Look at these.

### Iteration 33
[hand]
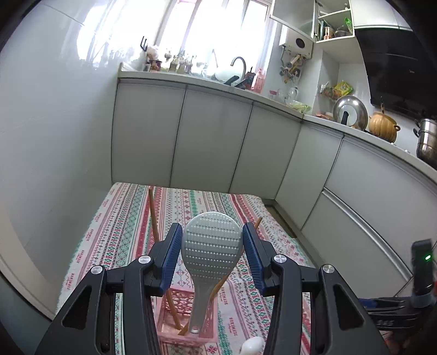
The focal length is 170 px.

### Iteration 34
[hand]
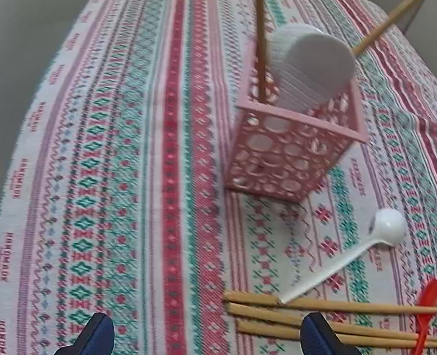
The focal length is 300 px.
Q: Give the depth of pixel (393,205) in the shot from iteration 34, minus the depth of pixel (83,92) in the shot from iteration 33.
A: -15.0 cm

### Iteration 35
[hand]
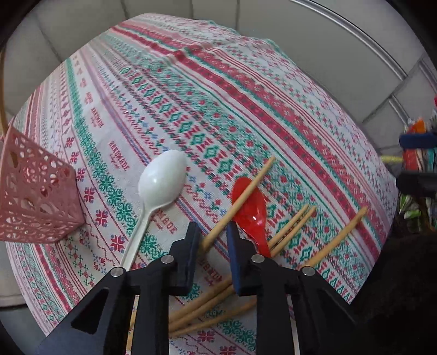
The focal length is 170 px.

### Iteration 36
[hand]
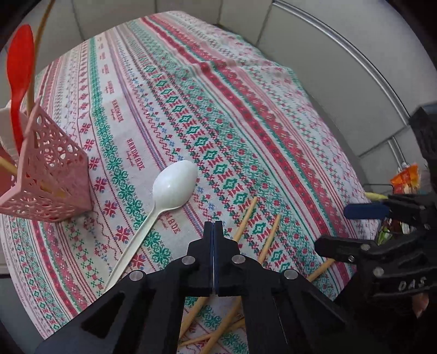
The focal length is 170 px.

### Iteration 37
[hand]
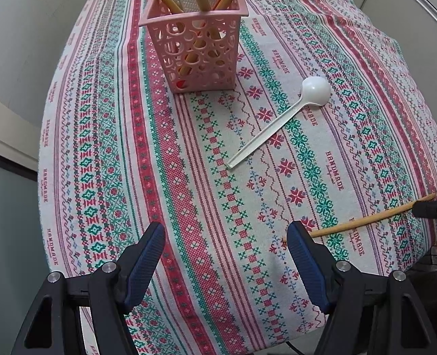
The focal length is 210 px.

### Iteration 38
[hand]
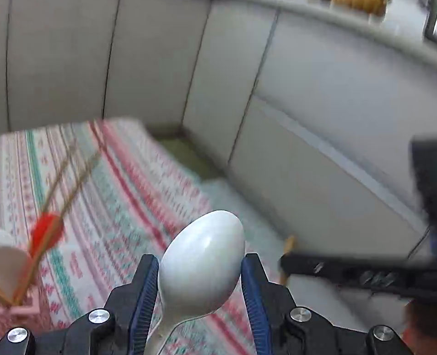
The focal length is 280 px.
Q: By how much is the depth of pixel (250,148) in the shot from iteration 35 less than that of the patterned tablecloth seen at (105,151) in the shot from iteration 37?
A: 4.9 cm
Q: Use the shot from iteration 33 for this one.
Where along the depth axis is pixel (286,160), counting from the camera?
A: 114.0 cm
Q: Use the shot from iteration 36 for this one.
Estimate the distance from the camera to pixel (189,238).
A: 14.7 cm
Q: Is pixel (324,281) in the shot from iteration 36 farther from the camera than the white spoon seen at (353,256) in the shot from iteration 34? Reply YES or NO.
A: NO
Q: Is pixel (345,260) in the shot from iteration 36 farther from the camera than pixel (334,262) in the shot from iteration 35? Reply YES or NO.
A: NO
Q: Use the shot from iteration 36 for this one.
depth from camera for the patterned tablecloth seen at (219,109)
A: 19.0 cm
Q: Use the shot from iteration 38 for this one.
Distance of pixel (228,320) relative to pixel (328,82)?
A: 69.1 cm
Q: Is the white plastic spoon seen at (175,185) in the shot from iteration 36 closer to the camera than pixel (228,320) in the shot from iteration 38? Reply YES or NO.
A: YES
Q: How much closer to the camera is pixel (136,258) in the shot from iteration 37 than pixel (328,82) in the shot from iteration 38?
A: 66.2 cm
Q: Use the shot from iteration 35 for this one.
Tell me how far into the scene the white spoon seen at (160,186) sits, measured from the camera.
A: 12.5 cm
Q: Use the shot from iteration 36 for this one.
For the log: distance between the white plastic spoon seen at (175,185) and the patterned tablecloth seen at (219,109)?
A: 11.0 cm
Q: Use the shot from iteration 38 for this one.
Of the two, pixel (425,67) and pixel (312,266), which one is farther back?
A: pixel (425,67)
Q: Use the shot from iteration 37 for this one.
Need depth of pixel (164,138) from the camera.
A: 19.7 cm
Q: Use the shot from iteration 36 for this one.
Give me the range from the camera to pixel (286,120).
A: 20.1 cm
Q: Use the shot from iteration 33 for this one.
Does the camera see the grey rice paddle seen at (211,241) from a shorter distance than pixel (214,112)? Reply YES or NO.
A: YES
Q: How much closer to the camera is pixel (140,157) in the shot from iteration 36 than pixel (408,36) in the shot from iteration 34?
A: 79.8 cm
